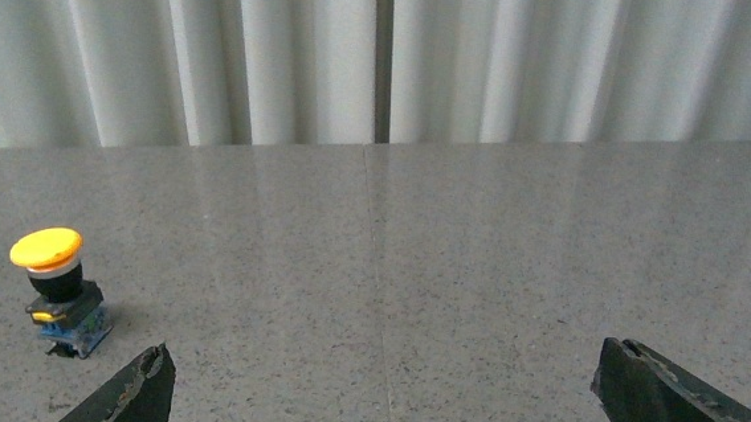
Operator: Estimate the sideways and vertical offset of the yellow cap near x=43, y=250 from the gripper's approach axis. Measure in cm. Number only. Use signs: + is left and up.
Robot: (+17.2, -8.6)
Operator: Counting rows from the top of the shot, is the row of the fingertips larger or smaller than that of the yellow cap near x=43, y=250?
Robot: larger
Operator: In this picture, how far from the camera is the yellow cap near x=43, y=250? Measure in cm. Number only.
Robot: 30.0
